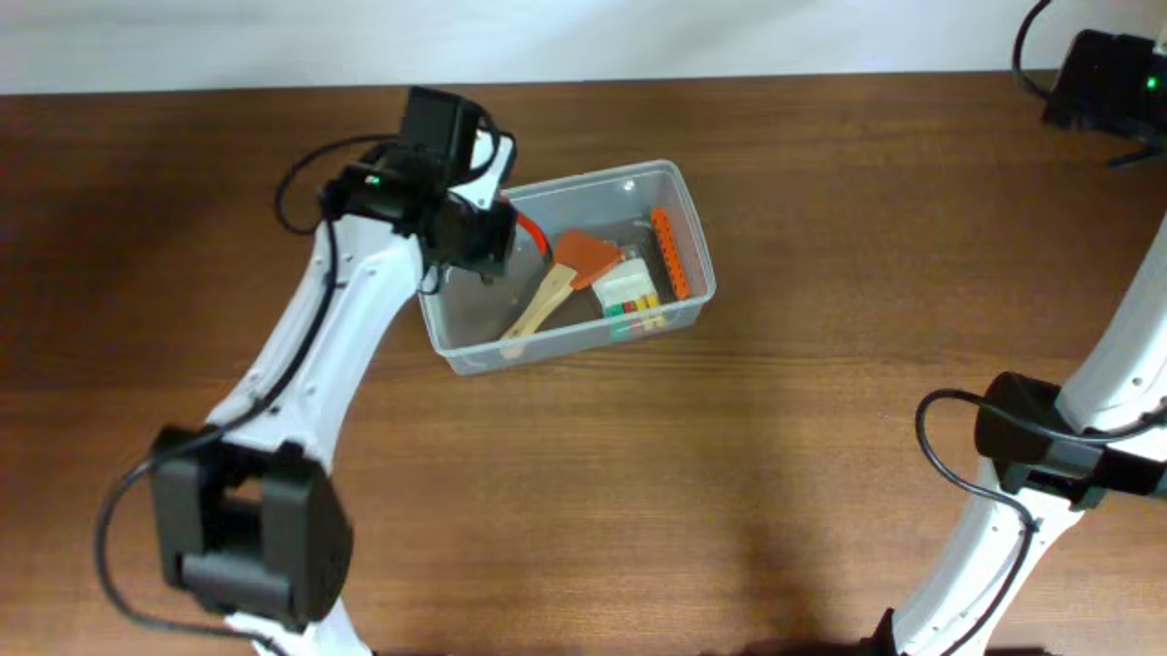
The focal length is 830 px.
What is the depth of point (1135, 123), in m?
0.580
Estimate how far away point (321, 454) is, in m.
0.470
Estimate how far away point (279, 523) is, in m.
0.443
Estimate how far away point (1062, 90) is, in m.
0.612
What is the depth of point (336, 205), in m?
0.560
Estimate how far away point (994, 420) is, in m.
0.584
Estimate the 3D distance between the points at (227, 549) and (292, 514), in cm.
6.7
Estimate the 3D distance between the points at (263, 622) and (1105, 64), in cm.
67.7
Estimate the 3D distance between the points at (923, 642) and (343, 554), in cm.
45.5
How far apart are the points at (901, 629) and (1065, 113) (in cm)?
42.3
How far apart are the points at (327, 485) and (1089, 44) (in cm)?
60.3
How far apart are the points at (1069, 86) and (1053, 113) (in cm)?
2.1
